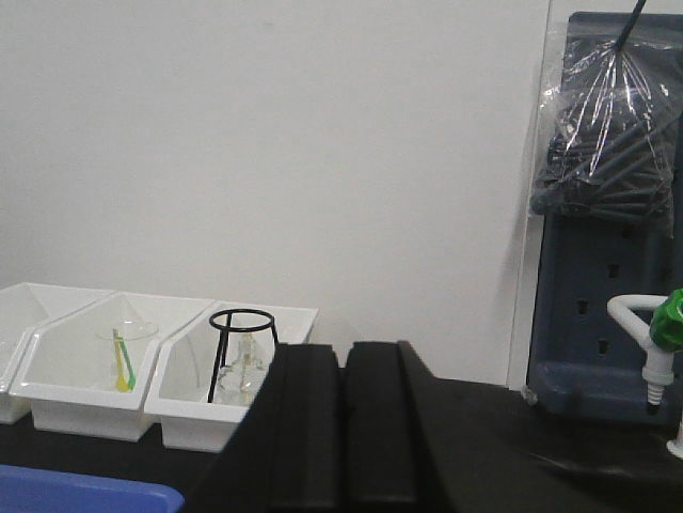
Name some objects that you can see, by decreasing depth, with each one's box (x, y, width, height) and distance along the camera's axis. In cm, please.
1. white plastic bin: [0, 283, 113, 140]; 79.9 cm
2. dark blue plastic panel: [528, 13, 155, 411]; 75.1 cm
3. clear plastic bag: [530, 17, 153, 218]; 66.4 cm
4. white plastic bin: [11, 293, 201, 148]; 66.0 cm
5. white plastic bin: [144, 301, 173, 151]; 62.1 cm
6. black wire ring stand: [208, 308, 71, 95]; 61.9 cm
7. white pipe fixture: [607, 294, 76, 164]; 47.1 cm

